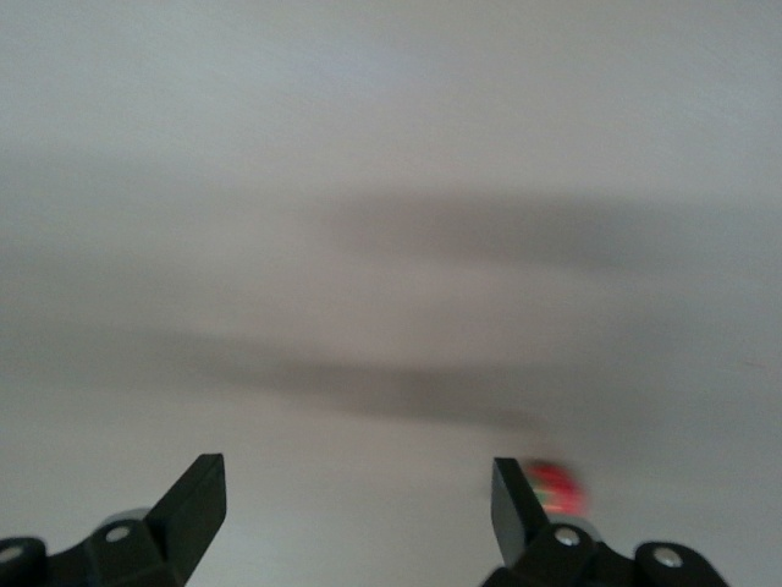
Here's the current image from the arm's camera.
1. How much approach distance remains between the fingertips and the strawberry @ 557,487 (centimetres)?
8.6 centimeters
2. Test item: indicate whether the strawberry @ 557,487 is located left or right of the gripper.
right
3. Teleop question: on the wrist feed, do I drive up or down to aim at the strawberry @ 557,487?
down
